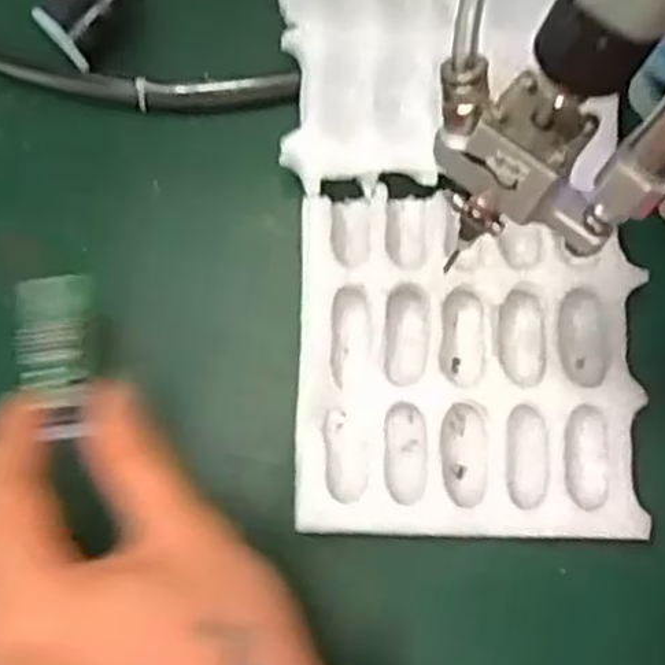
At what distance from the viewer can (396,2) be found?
34.9cm

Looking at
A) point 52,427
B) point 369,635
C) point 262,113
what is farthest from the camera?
point 262,113

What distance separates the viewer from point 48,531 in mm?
224

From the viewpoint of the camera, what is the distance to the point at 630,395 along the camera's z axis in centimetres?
32.8

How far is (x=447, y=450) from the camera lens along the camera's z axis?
33.7 cm

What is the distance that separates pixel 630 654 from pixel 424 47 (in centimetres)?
25.0

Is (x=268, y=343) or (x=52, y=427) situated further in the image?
(x=268, y=343)

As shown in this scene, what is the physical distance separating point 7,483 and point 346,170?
0.18m

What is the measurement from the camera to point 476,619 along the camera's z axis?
0.33m

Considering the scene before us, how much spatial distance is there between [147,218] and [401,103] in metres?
0.11

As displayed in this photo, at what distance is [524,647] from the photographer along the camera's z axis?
0.33 meters

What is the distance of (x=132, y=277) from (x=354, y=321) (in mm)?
94

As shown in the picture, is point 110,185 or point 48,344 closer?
point 48,344

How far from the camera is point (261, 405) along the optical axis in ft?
1.13

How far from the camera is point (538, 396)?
0.33 m

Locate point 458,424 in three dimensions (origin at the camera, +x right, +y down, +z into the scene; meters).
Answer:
(0.049, 0.036, 0.338)

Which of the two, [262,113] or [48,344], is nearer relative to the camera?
[48,344]

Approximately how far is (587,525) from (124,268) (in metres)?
0.21

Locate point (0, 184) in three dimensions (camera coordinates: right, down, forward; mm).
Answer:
(-141, -63, 355)

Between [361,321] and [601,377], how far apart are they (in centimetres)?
9.4

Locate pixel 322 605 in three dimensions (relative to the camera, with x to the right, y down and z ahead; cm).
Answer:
(-0.4, 10.6, 32.6)

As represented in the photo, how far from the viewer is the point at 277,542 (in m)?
0.33

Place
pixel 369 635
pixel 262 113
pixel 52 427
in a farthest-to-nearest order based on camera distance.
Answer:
pixel 262 113 → pixel 369 635 → pixel 52 427
